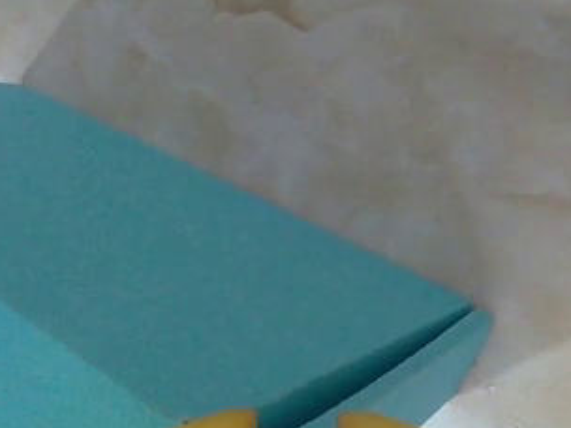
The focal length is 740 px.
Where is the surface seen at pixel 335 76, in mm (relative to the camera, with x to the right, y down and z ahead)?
(15, -43, 226)

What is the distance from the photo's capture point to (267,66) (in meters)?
0.237

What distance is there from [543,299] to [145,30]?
0.528 feet

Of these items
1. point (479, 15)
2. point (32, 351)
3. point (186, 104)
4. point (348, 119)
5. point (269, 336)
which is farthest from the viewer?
point (186, 104)

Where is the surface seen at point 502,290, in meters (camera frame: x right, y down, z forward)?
(0.060, 0.021, 0.204)

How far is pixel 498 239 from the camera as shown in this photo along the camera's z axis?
20.4cm

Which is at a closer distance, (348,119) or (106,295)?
(106,295)

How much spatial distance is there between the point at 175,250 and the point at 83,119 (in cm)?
11.5

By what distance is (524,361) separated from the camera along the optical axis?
0.201 meters

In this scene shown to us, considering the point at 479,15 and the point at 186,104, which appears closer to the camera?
the point at 479,15

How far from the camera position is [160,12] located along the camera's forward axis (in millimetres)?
258

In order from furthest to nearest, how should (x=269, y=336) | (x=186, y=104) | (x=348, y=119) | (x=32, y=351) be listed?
(x=186, y=104) → (x=348, y=119) → (x=269, y=336) → (x=32, y=351)

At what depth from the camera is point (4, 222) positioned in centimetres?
15.3

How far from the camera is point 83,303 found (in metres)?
0.133

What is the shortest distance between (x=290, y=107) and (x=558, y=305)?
0.099 meters

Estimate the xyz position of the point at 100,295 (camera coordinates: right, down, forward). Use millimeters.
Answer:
(-34, 15, 137)

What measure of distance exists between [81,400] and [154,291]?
36 mm

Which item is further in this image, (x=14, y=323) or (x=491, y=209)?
(x=491, y=209)

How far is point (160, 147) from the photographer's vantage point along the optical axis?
25.9 centimetres

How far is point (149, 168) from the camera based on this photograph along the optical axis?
0.762 ft

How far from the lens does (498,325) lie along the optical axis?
0.672 ft

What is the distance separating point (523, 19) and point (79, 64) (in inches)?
6.40

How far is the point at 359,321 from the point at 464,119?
0.075m
